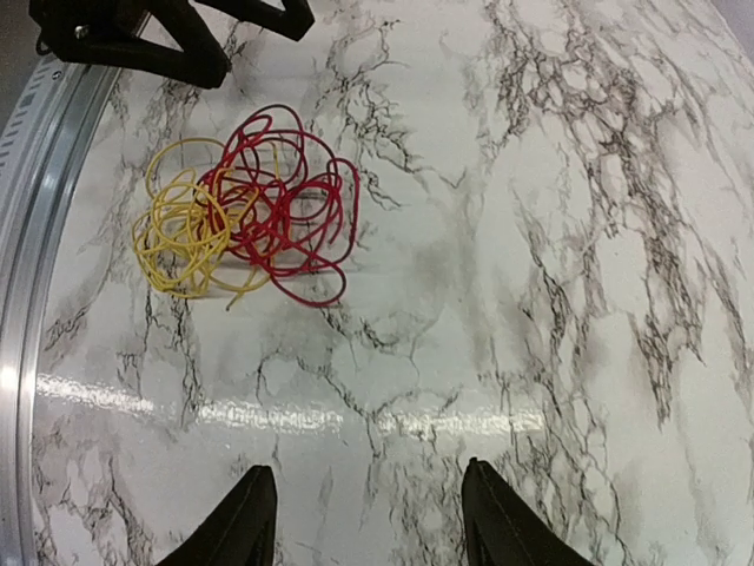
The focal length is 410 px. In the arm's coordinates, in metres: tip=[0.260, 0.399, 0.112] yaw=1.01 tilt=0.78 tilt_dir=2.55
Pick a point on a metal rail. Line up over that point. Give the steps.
Metal rail: pixel (46, 236)
Going straight down, the gripper lands at: (364, 450)
Gap right in the picture ~ -0.218 m
Gap up in the picture ~ 0.120 m
Picture right, in the arm's axes = (cos(yaw), sin(yaw)) = (cos(1.01), sin(1.01)) = (0.532, 0.847)
Picture up, in the arm's axes = (-sin(yaw), cos(yaw)) = (-0.847, 0.532)
Move = gap right * picture right + gap up * picture up = -0.218 * (0.532, 0.847) + 0.120 * (-0.847, 0.532) = (-0.218, -0.121) m
Goal = tip + move = (0.260, 0.399) + (-0.218, -0.121) = (0.042, 0.278) m
Length of the move = sqrt((-0.218)**2 + (-0.121)**2) = 0.249 m
Lined up already (within 0.02 m)? 0.249 >= 0.02, so no
